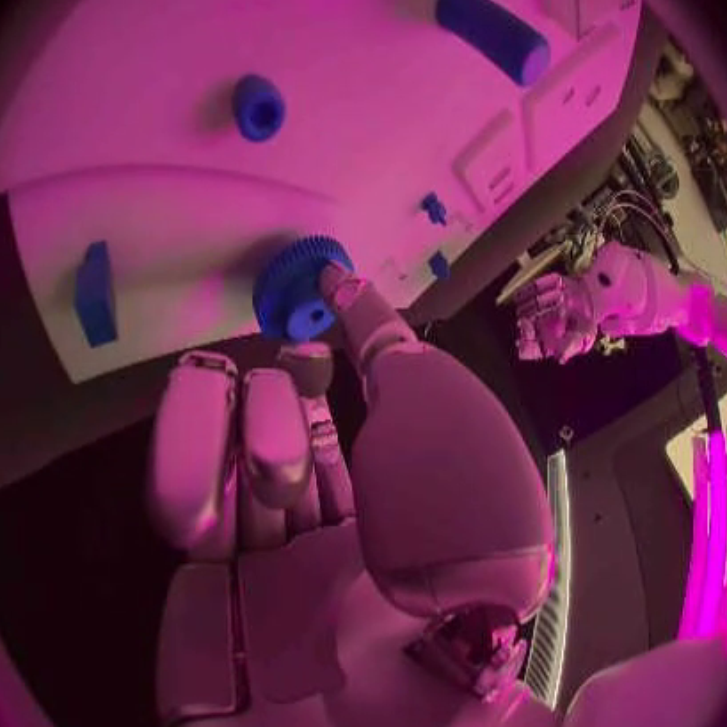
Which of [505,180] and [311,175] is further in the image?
[505,180]

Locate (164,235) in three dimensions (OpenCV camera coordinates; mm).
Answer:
(-81, -44, 73)

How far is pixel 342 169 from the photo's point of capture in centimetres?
9.8

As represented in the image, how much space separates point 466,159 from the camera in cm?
13.5

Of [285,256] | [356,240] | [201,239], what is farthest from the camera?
[356,240]

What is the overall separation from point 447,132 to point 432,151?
1.3cm

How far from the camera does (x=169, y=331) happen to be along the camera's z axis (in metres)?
0.115

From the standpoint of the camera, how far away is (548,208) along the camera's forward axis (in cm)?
32.5

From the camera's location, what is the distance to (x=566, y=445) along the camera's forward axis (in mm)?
2181

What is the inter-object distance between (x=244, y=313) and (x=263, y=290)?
3.9cm

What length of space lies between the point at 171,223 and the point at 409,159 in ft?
0.398

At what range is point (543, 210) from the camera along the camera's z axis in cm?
32.4

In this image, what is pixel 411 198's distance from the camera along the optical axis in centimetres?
15.2

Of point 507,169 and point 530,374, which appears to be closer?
point 507,169

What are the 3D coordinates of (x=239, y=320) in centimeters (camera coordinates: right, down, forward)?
(-8.7, -2.5, 15.4)

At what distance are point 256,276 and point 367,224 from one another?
0.250ft

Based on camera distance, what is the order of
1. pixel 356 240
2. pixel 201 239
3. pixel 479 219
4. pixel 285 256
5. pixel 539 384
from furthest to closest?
pixel 539 384, pixel 479 219, pixel 356 240, pixel 285 256, pixel 201 239

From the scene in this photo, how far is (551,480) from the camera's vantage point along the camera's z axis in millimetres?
1942

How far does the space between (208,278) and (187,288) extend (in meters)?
0.012

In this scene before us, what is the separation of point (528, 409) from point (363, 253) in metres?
2.882

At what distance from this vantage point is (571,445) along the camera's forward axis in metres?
2.138

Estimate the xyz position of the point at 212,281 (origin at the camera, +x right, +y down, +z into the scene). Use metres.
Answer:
(-0.081, -0.036, 0.111)

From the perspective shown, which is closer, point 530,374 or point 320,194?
point 320,194
